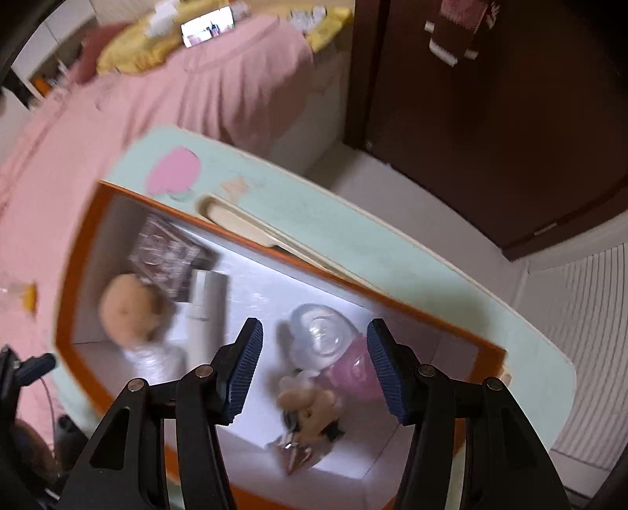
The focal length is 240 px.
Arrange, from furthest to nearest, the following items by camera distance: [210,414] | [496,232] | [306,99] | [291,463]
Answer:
1. [496,232]
2. [306,99]
3. [291,463]
4. [210,414]

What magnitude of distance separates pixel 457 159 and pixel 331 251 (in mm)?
647

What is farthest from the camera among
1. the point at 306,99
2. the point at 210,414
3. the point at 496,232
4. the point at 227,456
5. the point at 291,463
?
the point at 496,232

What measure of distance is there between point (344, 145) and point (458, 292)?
833 millimetres

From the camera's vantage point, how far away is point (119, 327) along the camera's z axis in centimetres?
12.5

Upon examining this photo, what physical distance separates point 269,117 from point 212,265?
380mm

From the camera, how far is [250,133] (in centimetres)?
39.7

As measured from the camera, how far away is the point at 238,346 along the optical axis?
103mm

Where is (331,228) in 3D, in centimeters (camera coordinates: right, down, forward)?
(1.2, -2.3, 15.9)

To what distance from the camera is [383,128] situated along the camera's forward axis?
659 mm

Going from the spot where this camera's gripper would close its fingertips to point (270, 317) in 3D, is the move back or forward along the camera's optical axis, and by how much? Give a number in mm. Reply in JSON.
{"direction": "forward", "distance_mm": 22}

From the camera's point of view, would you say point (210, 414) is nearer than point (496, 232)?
Yes

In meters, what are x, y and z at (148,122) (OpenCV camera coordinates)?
(-0.303, -0.259, 0.311)

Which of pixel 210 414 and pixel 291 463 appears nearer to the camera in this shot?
pixel 210 414

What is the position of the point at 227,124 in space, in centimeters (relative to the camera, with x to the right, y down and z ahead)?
(-14.4, -23.7, 34.3)

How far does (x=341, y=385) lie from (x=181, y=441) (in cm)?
10.8

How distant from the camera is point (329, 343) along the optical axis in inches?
5.70

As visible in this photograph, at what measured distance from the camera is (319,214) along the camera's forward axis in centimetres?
16.2

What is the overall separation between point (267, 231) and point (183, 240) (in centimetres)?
5.7

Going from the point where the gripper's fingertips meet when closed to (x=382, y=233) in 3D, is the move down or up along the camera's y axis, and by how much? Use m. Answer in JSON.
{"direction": "up", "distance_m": 0.057}

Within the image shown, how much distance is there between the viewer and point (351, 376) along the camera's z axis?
0.14 meters

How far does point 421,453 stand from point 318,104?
675 millimetres

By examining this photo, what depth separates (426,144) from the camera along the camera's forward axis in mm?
600

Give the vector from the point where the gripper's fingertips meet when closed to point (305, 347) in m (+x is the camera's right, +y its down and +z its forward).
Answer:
(-0.005, 0.016, 0.016)

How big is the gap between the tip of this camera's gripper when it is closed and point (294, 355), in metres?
0.03

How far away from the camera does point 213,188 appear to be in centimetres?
17.4
